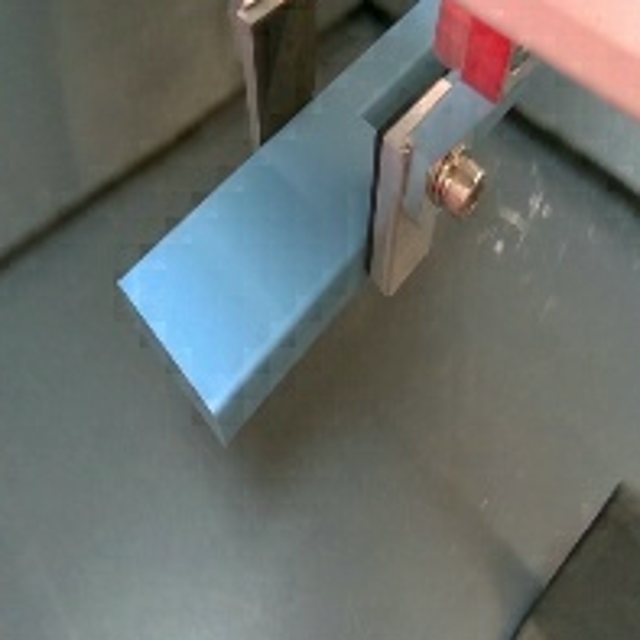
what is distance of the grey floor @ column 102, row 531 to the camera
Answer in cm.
16.7
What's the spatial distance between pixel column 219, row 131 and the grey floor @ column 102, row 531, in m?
0.151
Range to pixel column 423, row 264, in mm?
218
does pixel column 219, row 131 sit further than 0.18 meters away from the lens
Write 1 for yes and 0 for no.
1
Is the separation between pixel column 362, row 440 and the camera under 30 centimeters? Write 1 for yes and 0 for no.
1
